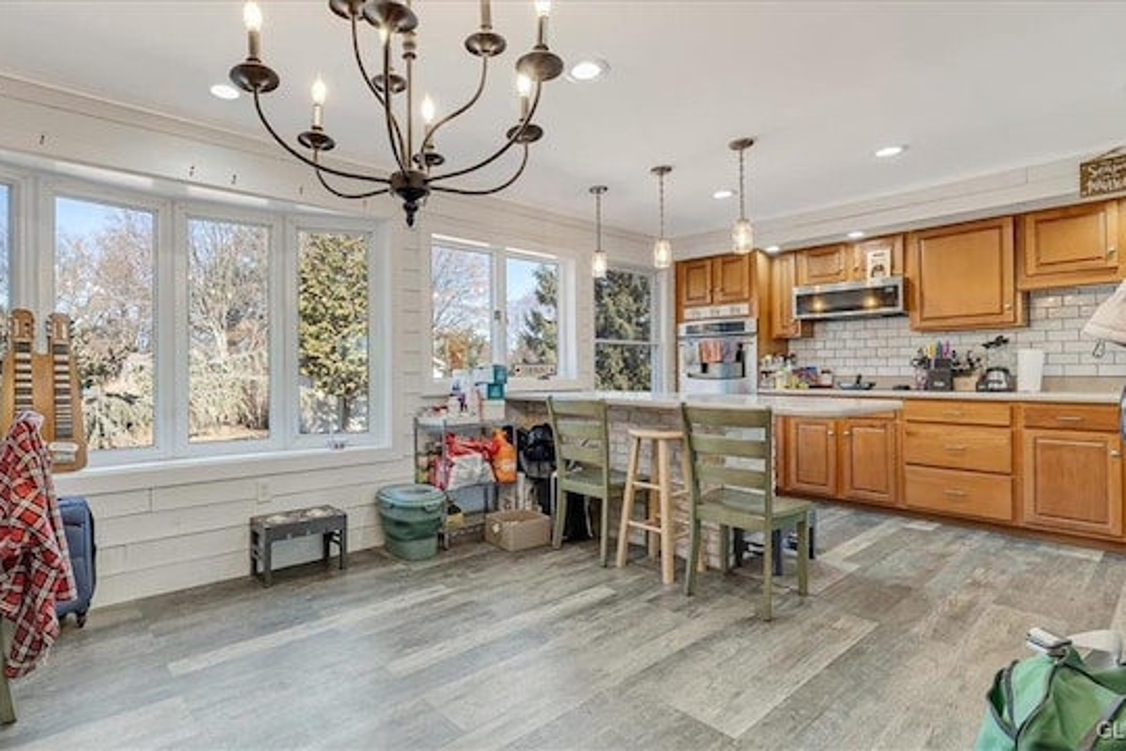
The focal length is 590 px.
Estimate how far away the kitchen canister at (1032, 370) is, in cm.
416.8
